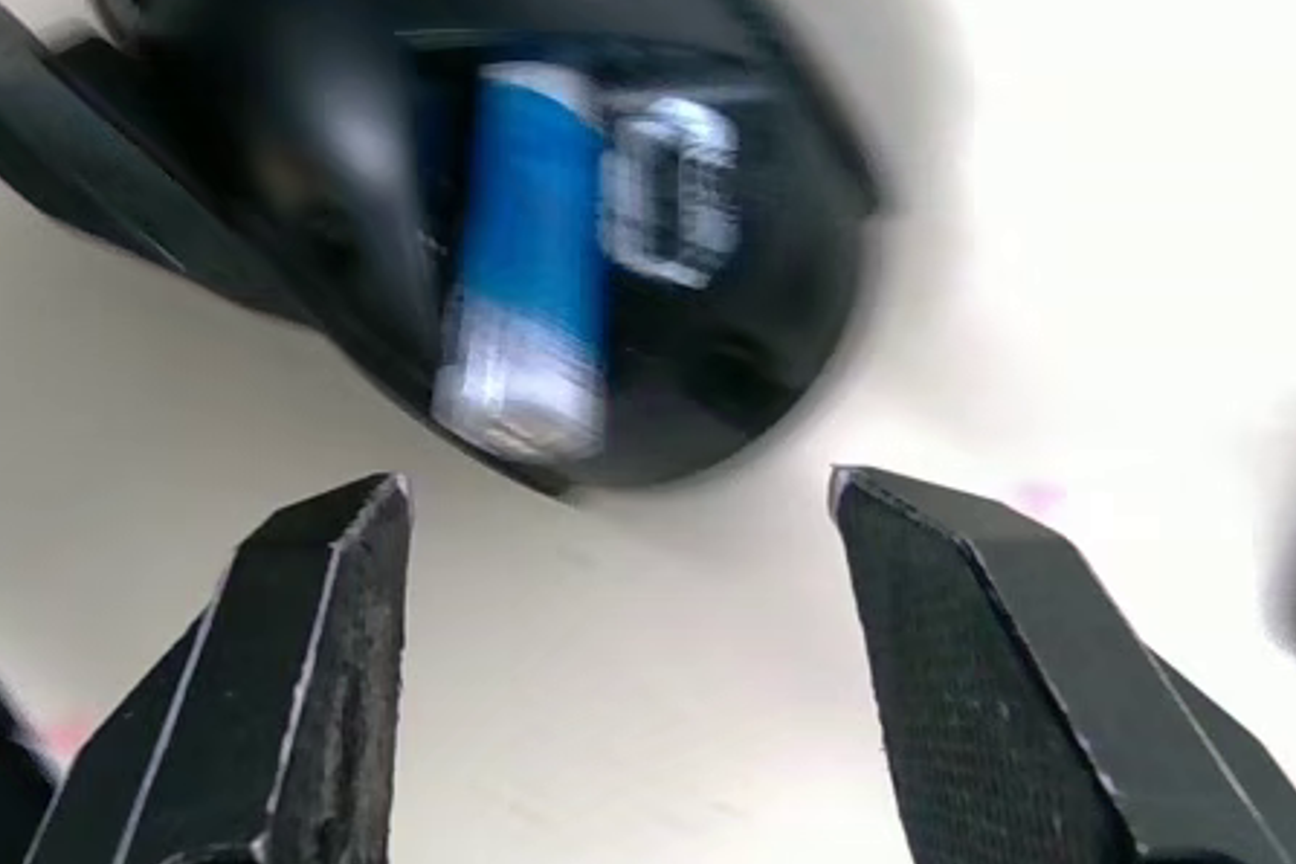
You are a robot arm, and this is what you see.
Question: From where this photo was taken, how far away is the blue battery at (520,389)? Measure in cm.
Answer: 11.5cm.

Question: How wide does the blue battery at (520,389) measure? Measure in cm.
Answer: I'd put it at 1.5cm.

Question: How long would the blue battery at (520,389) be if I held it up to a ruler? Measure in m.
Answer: Looks like 0.042m.

